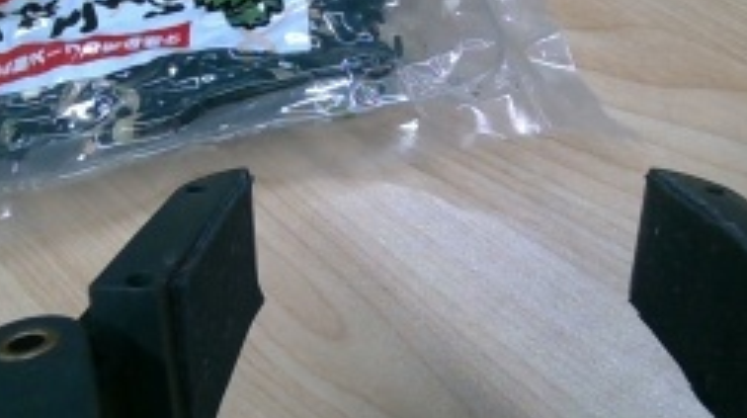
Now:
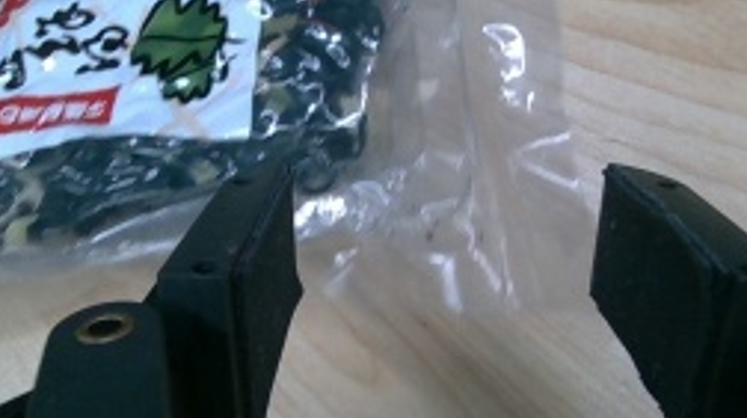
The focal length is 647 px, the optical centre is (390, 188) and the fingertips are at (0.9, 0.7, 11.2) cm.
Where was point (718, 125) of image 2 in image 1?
[635, 126]
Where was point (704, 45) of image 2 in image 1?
[622, 64]
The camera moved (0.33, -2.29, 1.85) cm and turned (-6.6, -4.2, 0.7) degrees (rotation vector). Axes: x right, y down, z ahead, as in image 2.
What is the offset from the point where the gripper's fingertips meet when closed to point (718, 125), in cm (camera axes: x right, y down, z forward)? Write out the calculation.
Same point in image 1: (635, 126)
Lens distortion: small
Corrected for the turn = (635, 126) rotated by (6.6, 4.2, -0.7) degrees = (695, 43)
Shift in y = 43 - 125 = -82 px
Pixels from centre = 43 - 188 = -145 px
Depth = (focal length * move down - pixels from centre * move ahead) / shift = (647 * (-2.29) - (-145) * 1.85) / (-82) = (-1481.63 - (-268.25)) / (-82) = -1213.38 / (-82) = 14.8 cm
Right of the camera = (x - centre x) * depth / focal length = (718 - 390) * 14.8 / 647 = 7.5 cm
Down from the camera = (y - centre y) * depth / focal length = (125 - 188) * 14.8 / 647 = -1.4 cm
From the fingertips = (right, down, depth) - fingertips = (7.5, -1.4, 14.8) - (0.9, 0.7, 11.2) = (6.6, -2.1, 3.6) cm
Between the fingers? no
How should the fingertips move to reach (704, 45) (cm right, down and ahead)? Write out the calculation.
Same point in image 1: (622, 64)
Lens distortion: small
Corrected for the turn = (622, 64) rotated by (6.6, 4.2, -0.7) degrees = (683, -24)
Shift in y = -24 - 45 = -69 px
Pixels from centre = -24 - 188 = -212 px
Depth = (focal length * move down - pixels from centre * move ahead) / shift = (647 * (-2.29) - (-212) * 1.85) / (-69) = (-1481.63 - (-392.2)) / (-69) = -1089.43 / (-69) = 15.8 cm
Right of the camera = (x - centre x) * depth / focal length = (704 - 390) * 15.8 / 647 = 7.7 cm
Down from the camera = (y - centre y) * depth / focal length = (45 - 188) * 15.8 / 647 = -3.5 cm
From the fingertips = (right, down, depth) - fingertips = (7.7, -3.5, 15.8) - (0.9, 0.7, 11.2) = (6.8, -4.2, 4.6) cm
Between the fingers? no
